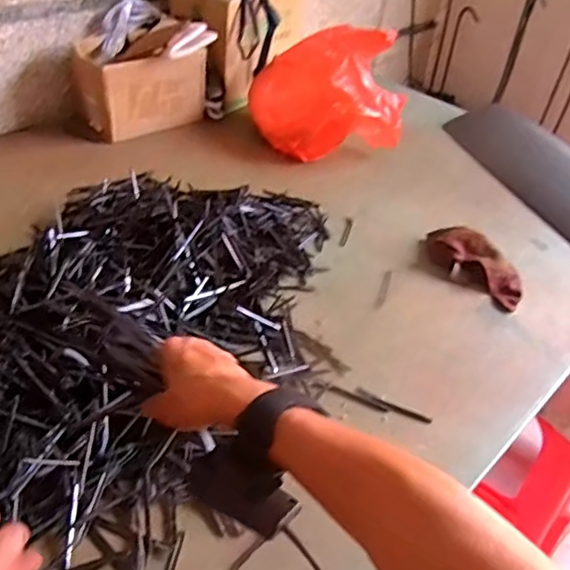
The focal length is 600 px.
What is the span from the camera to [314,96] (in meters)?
1.146

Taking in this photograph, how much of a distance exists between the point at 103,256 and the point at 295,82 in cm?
61.5

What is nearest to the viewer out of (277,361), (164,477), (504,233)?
(164,477)

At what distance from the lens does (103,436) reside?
24.43 inches

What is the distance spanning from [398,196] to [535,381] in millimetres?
454

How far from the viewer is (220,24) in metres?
1.182

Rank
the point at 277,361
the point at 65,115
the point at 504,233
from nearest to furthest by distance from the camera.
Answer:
the point at 277,361 < the point at 504,233 < the point at 65,115

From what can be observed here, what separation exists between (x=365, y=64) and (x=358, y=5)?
694mm

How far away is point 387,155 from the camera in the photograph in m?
1.196

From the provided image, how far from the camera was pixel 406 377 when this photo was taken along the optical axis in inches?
29.28

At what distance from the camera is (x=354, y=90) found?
44.10 inches

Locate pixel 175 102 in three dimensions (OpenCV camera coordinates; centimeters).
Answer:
(-22.1, -36.7, 120.2)

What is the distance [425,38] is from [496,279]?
4.144 ft

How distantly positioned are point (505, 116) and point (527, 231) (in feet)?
1.106

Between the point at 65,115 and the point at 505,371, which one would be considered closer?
the point at 505,371

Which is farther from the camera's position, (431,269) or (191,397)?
(431,269)

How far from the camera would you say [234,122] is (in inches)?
50.43

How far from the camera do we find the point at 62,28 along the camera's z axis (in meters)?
1.166

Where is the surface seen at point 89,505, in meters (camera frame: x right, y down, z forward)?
(-0.188, 0.211, 0.573)

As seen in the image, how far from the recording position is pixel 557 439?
973 mm

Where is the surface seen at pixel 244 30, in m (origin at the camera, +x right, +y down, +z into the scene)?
(-0.083, -0.521, 1.222)

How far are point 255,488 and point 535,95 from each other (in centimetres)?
153.8
